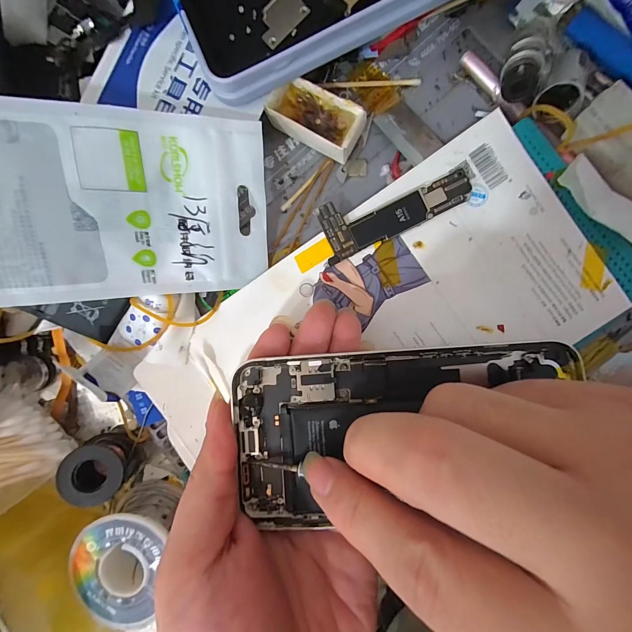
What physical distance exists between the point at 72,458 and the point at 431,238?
217mm

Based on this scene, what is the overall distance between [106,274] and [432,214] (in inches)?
6.34

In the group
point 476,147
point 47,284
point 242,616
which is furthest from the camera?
point 476,147

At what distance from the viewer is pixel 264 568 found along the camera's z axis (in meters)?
0.107

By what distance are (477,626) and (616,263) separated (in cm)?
17.2

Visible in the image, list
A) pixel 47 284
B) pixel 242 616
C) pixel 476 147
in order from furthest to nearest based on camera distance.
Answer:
pixel 476 147
pixel 47 284
pixel 242 616

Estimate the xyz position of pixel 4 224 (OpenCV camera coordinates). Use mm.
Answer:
(-128, -38, 120)

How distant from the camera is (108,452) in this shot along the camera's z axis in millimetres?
153

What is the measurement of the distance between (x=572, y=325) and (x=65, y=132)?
24.6 centimetres

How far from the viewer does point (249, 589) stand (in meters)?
0.100

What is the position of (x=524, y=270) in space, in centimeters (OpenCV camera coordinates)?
(10.7, -2.3, 15.1)

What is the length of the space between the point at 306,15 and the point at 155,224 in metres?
0.120

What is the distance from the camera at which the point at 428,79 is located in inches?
6.36

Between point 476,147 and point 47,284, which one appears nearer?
point 47,284

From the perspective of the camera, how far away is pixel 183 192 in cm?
14.0

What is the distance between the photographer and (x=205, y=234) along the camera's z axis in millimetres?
146

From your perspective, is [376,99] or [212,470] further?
[376,99]

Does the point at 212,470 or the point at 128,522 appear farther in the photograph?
the point at 128,522

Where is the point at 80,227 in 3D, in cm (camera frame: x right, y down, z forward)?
(-10.2, -3.9, 12.7)

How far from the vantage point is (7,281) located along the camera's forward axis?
0.124 meters

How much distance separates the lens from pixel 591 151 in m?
0.144

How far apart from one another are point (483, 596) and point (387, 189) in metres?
0.156

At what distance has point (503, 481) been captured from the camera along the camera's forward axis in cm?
6.1
